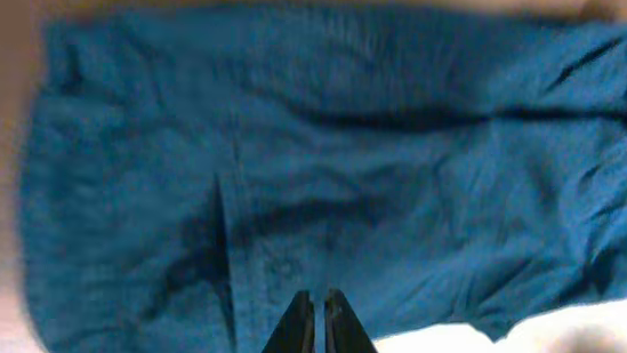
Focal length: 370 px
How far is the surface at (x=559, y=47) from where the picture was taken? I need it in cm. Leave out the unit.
31.3
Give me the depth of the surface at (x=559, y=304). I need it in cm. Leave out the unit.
34.6
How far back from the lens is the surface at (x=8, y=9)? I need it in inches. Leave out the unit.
8.2
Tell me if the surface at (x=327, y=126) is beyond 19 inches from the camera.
nope
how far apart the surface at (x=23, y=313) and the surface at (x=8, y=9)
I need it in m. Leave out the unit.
0.178
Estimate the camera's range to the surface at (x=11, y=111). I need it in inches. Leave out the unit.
8.4
